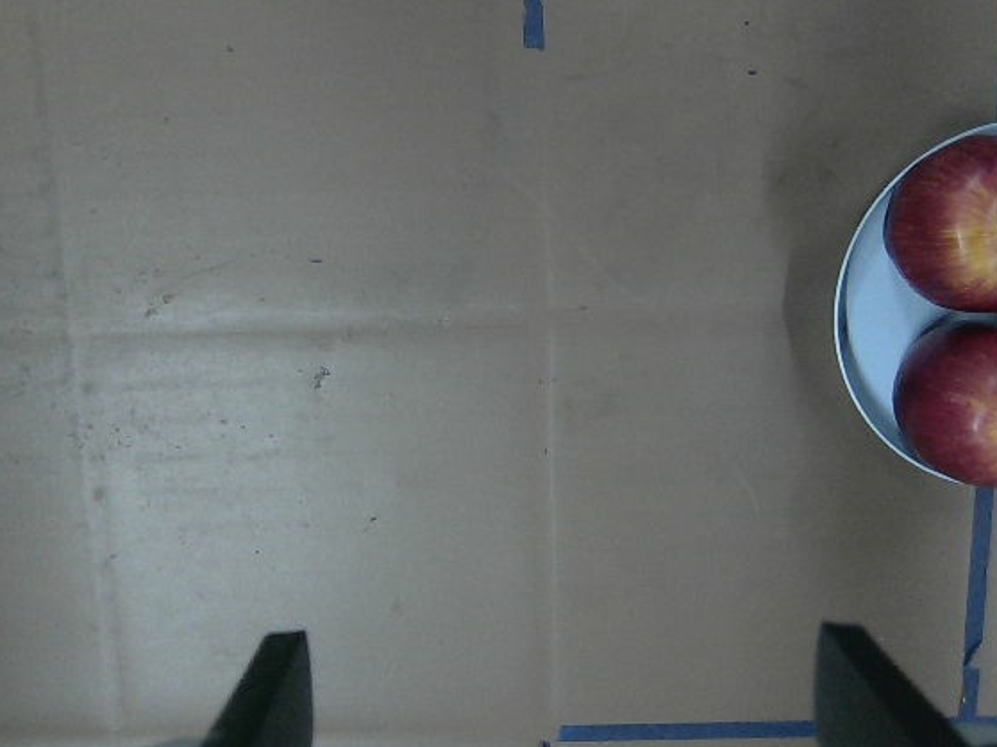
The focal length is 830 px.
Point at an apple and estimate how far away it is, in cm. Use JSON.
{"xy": [976, 215], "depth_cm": 34.7}
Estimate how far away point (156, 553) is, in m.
0.449
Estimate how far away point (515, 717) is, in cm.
46.0
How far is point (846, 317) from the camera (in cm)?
41.5
